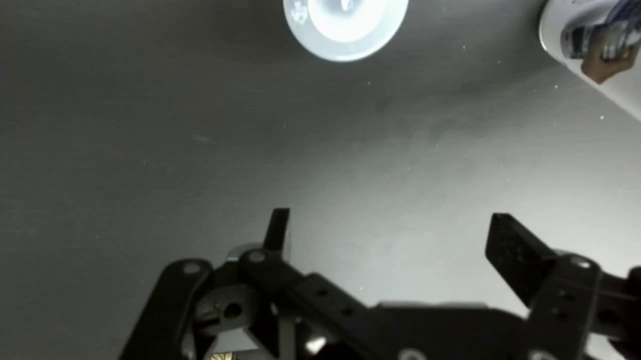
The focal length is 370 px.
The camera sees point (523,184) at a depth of 341 mm.
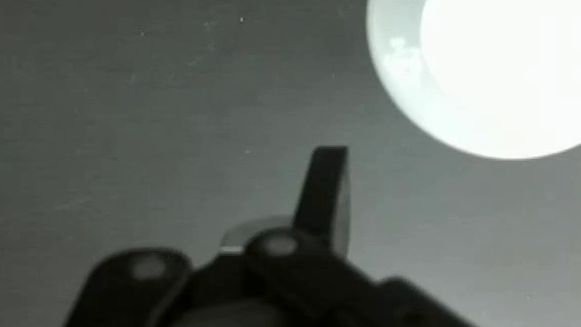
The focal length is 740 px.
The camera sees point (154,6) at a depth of 406 mm.
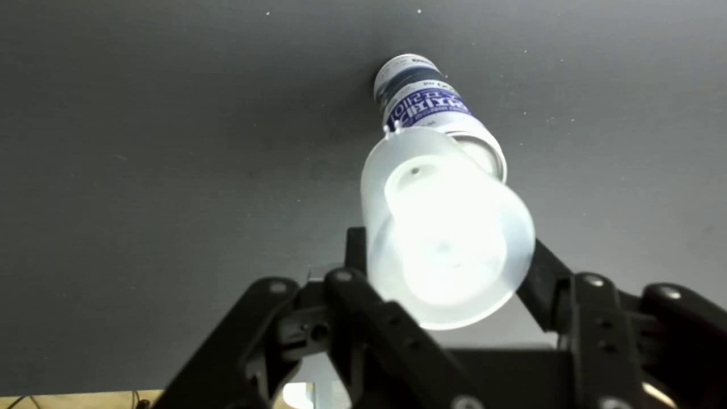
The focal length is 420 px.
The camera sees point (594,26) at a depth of 363 mm.
